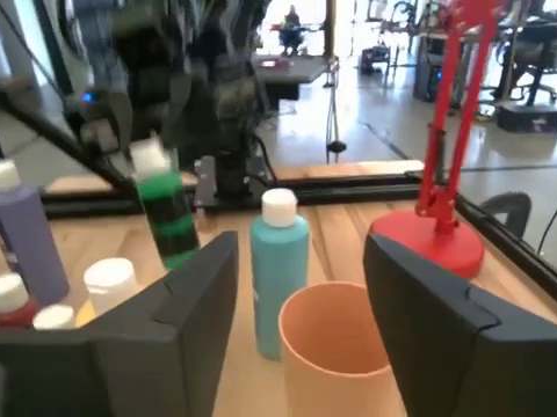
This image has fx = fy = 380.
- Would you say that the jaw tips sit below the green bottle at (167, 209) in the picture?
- Yes.
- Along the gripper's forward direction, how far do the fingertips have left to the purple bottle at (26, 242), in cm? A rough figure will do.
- That'd be 25 centimetres.
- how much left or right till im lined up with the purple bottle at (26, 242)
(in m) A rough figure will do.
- Best guess: 0.27 metres left.
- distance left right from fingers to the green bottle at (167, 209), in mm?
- For the green bottle at (167, 209): 89 millimetres left.
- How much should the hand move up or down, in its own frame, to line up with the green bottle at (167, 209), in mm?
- It's 43 millimetres down in the gripper's frame.
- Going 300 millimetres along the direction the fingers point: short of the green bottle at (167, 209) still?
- No
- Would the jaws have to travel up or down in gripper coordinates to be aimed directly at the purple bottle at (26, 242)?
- Move down.
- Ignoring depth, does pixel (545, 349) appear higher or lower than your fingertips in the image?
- In the image, pixel (545, 349) appears lower than the fingertips.
